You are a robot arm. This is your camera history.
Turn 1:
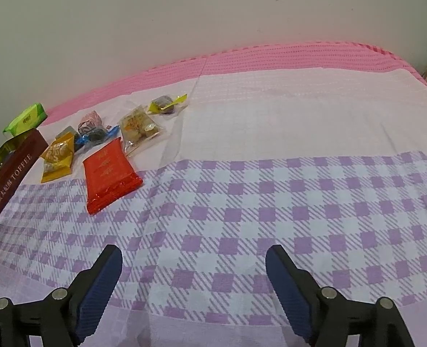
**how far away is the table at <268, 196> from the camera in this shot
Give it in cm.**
16.9 centimeters.

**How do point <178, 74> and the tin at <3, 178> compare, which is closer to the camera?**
The tin at <3, 178>.

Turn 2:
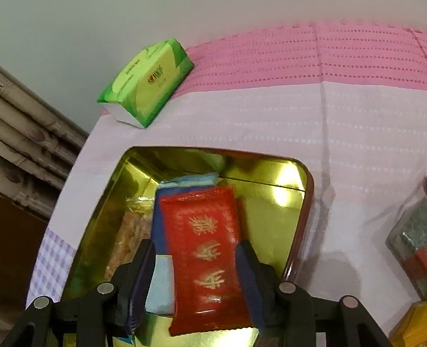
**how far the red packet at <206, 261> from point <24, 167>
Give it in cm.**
88.4 centimeters.

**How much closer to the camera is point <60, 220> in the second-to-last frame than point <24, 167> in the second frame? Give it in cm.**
44.4 centimeters.

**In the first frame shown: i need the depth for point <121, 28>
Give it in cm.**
43.8 centimeters.

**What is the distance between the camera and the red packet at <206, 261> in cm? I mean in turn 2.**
14.6 centimeters.

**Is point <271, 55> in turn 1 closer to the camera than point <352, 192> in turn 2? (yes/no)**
No.

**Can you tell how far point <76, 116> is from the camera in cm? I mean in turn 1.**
42.3 centimeters.

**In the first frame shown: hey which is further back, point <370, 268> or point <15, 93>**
Point <15, 93>.

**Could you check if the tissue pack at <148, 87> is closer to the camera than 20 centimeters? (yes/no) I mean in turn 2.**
No.

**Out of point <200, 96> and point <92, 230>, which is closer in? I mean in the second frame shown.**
Point <92, 230>.

